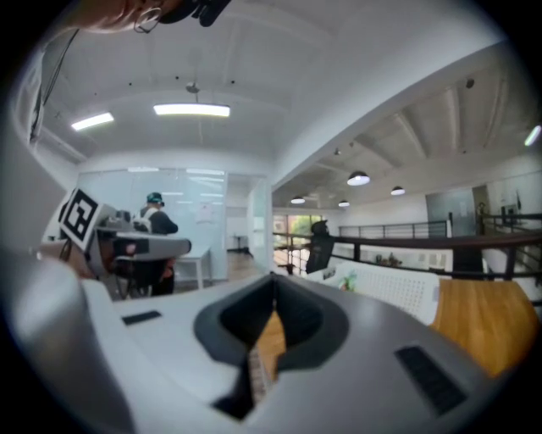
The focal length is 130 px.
the point at (x=195, y=223) depth: 2.40 metres
the point at (x=289, y=96) depth: 2.21 metres
the point at (x=275, y=130) depth: 3.06 metres
the point at (x=179, y=185) depth: 2.36 metres
the point at (x=322, y=274) depth: 0.42 metres
the point at (x=179, y=225) depth: 2.28 metres
